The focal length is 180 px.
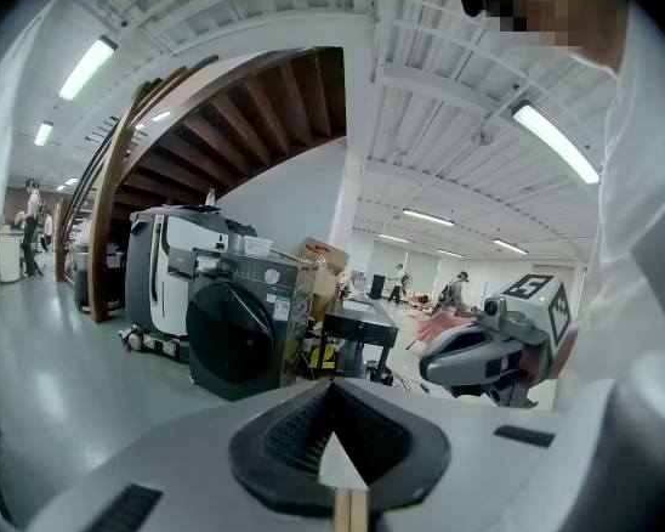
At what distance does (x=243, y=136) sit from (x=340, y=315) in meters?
1.88

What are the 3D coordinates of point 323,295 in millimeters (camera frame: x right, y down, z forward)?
(-71, 232, 1408)

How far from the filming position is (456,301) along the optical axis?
11.460 ft

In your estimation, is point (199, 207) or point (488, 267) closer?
point (199, 207)

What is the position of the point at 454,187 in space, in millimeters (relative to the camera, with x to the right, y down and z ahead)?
(2062, -1368, 2714)

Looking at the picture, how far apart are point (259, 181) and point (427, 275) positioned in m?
5.11

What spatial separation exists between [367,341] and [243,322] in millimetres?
785

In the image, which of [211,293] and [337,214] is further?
[337,214]

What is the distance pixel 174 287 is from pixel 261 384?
0.83 metres

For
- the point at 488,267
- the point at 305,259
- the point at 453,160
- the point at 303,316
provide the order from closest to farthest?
the point at 303,316 → the point at 305,259 → the point at 453,160 → the point at 488,267

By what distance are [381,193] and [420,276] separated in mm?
2842

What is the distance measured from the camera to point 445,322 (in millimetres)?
2196

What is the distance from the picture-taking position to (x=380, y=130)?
201.5cm

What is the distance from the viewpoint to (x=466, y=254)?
15.532ft

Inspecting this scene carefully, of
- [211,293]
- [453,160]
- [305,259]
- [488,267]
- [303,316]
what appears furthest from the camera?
[488,267]

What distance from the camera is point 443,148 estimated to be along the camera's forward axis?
1.99 meters

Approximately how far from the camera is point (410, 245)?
522.9cm

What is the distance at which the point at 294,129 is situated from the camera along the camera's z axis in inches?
71.66

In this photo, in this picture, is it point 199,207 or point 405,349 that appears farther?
point 405,349

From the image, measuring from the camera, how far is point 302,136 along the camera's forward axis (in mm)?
1956

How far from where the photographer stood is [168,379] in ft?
2.60

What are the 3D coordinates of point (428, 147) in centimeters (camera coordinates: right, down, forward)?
(125.9, -157.9, 207.0)

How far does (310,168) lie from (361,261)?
347.4cm
